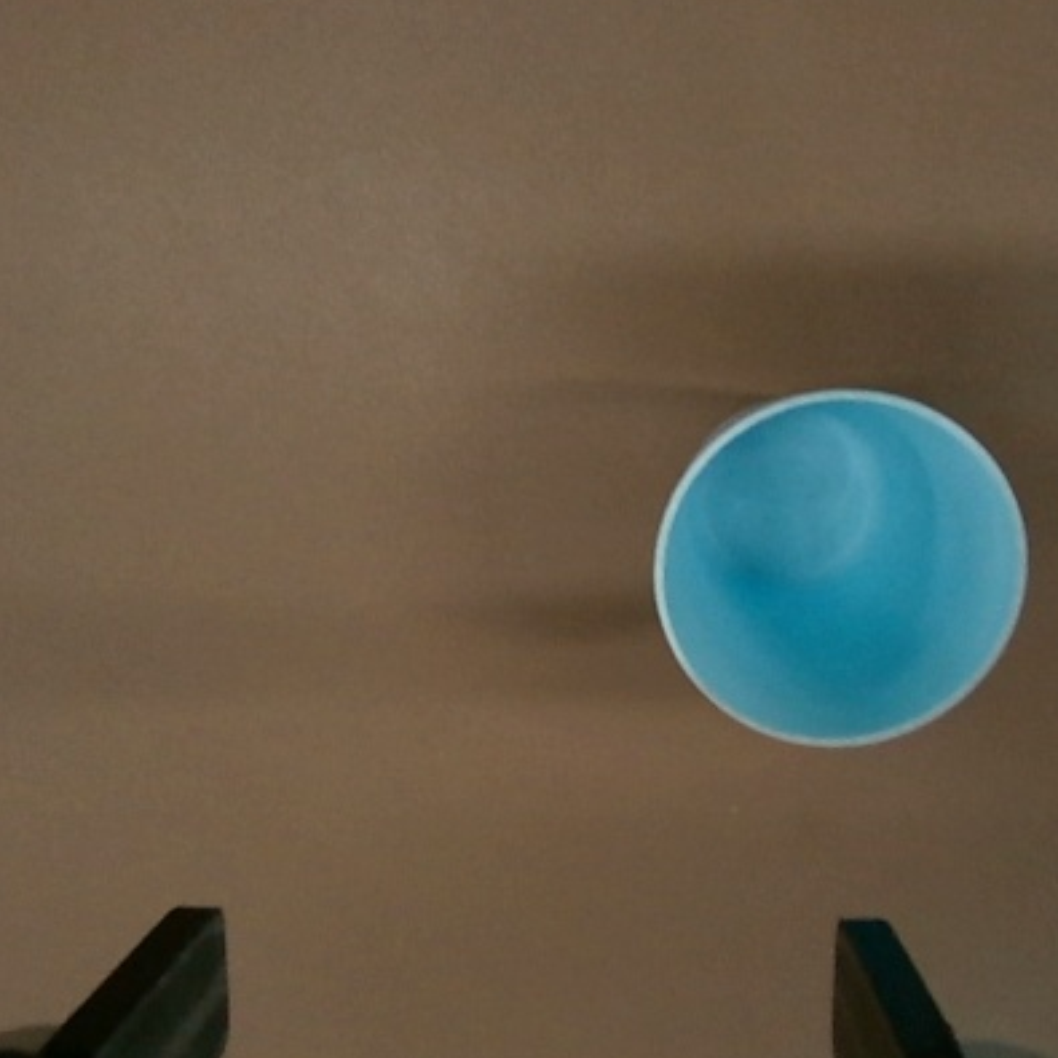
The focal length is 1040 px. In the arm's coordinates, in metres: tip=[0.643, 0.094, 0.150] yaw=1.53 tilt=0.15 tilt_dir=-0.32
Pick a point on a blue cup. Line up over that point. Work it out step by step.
Blue cup: pixel (842, 563)
Going straight down, the gripper lands at: (584, 662)
Error right in the image: about 0.075 m
Error up in the image: about 0.031 m
Image right, in the arm's axes = (cos(yaw), sin(yaw)) = (cos(1.53), sin(1.53)) = (0.041, 0.999)
Image up, in the arm's axes = (-sin(yaw), cos(yaw)) = (-0.999, 0.041)
Move = error right * image right + error up * image up = 0.075 * (0.041, 0.999) + 0.031 * (-0.999, 0.041) = (-0.028, 0.076) m
Goal = tip + move = (0.643, 0.094) + (-0.028, 0.076) = (0.615, 0.170) m
Distance to move = sqrt((-0.028)^2 + 0.076^2) = 0.081 m
Already lined up (within 0.02 m)? 0.081 >= 0.02, so no
